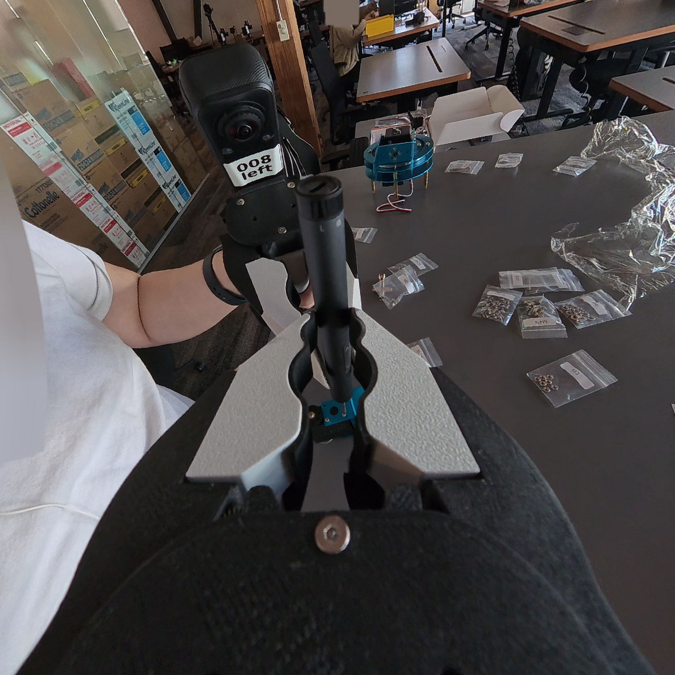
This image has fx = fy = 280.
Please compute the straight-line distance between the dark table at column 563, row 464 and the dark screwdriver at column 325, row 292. 10.2 inches
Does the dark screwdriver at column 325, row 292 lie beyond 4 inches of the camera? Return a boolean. true
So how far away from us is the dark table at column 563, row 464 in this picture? 9.4 inches
